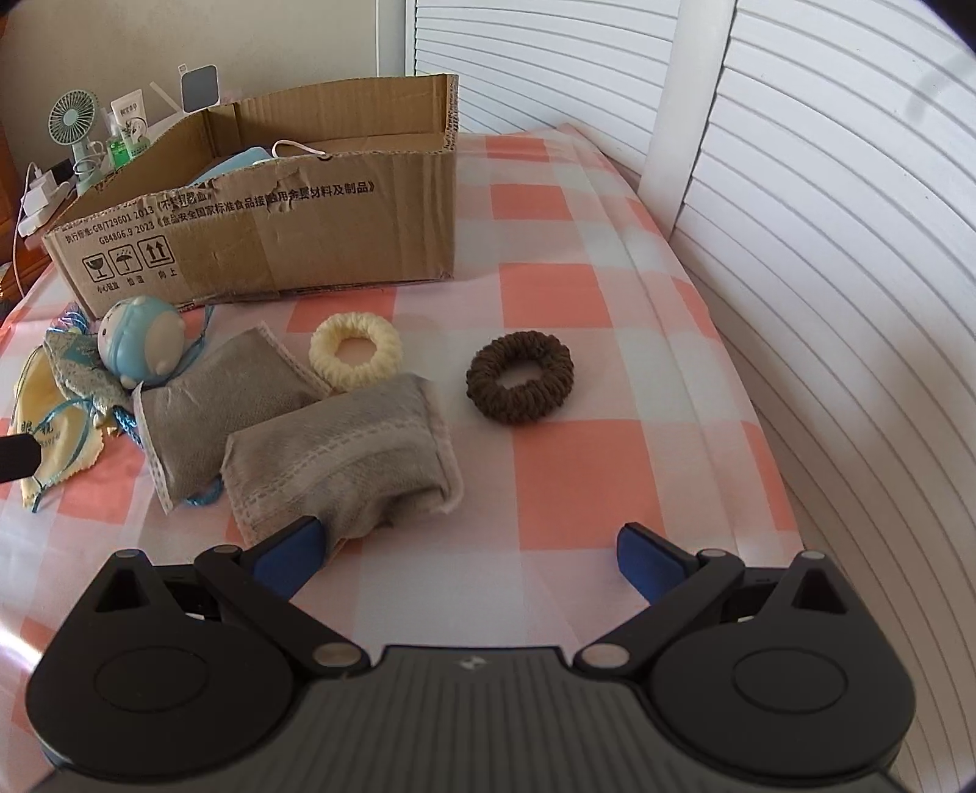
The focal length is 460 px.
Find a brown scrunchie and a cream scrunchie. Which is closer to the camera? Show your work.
Brown scrunchie: pixel (523, 403), depth ≈ 17.9 cm
Cream scrunchie: pixel (337, 329), depth ≈ 20.7 cm
Compare the depths: 17.9 < 20.7
Answer: brown scrunchie
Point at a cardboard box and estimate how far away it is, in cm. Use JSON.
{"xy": [364, 213], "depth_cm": 19.6}
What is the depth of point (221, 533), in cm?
15.2
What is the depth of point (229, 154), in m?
0.352
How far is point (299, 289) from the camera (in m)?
0.231
